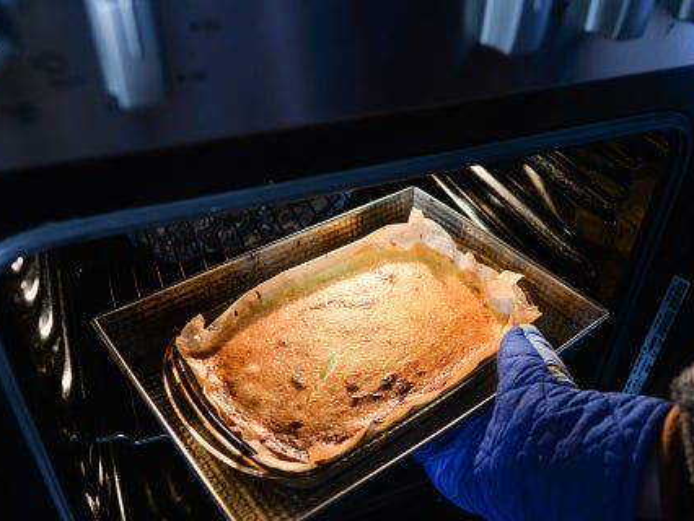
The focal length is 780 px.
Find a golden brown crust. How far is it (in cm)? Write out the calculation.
Position in the image: (351, 344)
Edges: (210, 399), (513, 275)
Size in the image = √((513 − 210)² + (399 − 275)²) = 327 px
Real size ≈ 25.0 cm
Distance from the camera = focal length × real size ÷ size in the image = 780 × 25.0 ÷ 327 = 59.6 cm
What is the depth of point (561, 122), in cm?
40.2
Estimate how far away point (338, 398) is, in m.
0.564
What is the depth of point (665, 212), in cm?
49.0
